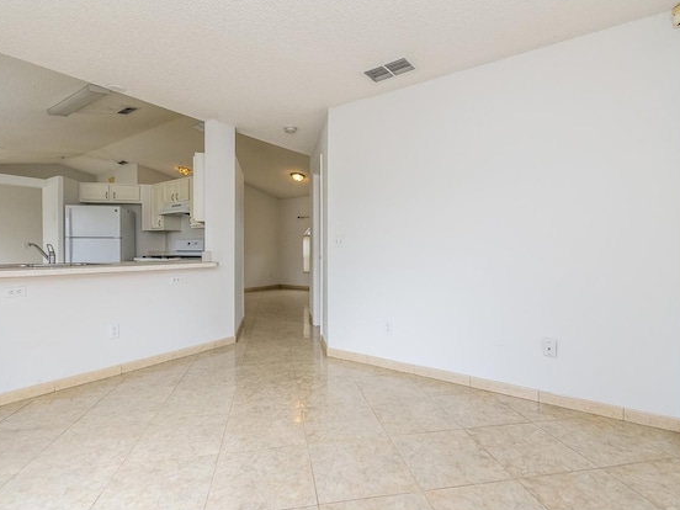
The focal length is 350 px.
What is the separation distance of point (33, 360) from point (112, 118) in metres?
2.95

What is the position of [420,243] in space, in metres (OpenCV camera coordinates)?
(0.67, -0.10, 2.88)

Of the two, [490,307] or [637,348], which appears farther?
[490,307]

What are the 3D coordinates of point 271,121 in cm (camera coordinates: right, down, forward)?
(-73, -143, 368)

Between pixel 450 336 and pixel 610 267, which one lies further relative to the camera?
pixel 450 336

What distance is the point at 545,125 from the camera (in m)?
2.33

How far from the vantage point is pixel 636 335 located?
2074 millimetres

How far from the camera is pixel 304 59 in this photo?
2.45 m

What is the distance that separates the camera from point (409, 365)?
2.96m

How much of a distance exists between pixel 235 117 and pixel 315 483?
332 cm

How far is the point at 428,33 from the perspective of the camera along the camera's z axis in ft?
7.08

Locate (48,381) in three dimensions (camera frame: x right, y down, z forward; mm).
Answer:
(-2117, 916, 2498)

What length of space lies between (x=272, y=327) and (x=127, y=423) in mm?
2745

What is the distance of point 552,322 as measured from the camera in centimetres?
232

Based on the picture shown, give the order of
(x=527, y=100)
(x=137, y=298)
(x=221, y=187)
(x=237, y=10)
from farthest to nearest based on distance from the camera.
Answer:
(x=221, y=187), (x=137, y=298), (x=527, y=100), (x=237, y=10)

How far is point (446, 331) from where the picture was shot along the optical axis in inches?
109

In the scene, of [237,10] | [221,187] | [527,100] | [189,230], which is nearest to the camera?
[237,10]

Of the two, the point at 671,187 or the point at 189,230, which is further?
the point at 189,230

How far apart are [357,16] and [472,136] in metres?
1.19

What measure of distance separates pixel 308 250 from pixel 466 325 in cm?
475

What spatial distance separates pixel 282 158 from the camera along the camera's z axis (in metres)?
6.19

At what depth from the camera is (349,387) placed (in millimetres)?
2636

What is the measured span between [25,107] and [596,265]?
513 centimetres
